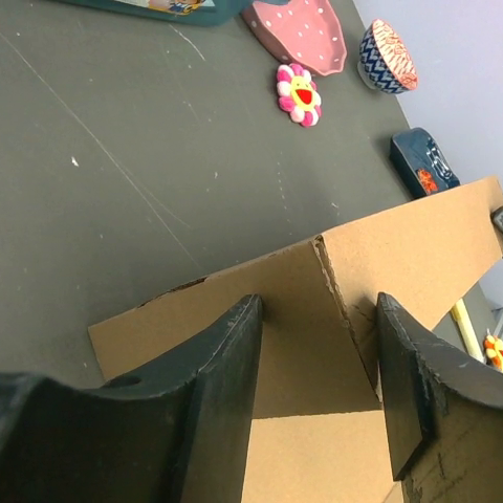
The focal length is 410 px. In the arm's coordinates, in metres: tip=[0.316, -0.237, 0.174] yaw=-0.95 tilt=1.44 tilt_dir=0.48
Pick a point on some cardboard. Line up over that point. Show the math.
Cardboard: at (320, 445)
Spot straight below the gripper: (317, 304)
Gap right in the image ~ 0.172 m
Gap up in the image ~ -0.032 m
Image right, in the arm's axes = (cos(yaw), sin(yaw)) = (cos(-0.95), sin(-0.95)) = (0.582, -0.813)
Image up, in the arm's axes = (-sin(yaw), cos(yaw)) = (0.813, 0.582)
Move = gap right * image right + gap up * image up = 0.172 * (0.582, -0.813) + (-0.032) * (0.813, 0.582) = (0.074, -0.158) m
Target = tip + move = (0.316, -0.237) + (0.074, -0.158) = (0.390, -0.395) m
Distance to move = sqrt(0.074**2 + (-0.158)**2) = 0.174 m
Lined up before moving (within 0.02 m)? 0.174 >= 0.02, so no
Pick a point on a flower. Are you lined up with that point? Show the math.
Flower: at (296, 88)
Spot straight below the gripper: (317, 304)
Gap right in the image ~ 0.103 m (measured in the arm's xy plane; from this camera angle, the point appears left of the landing spot)
Gap up in the image ~ 0.322 m
Image right, in the arm's axes = (cos(yaw), sin(yaw)) = (cos(-0.95), sin(-0.95)) = (0.582, -0.813)
Image up, in the arm's axes = (-sin(yaw), cos(yaw)) = (0.813, 0.582)
Move = gap right * image right + gap up * image up = 0.103 * (0.582, -0.813) + 0.322 * (0.813, 0.582) = (0.322, 0.104) m
Target = tip + move = (0.316, -0.237) + (0.322, 0.104) = (0.638, -0.133) m
Distance to move = sqrt(0.322**2 + 0.104**2) = 0.338 m
Lined up (within 0.02 m)? 0.338 >= 0.02, so no
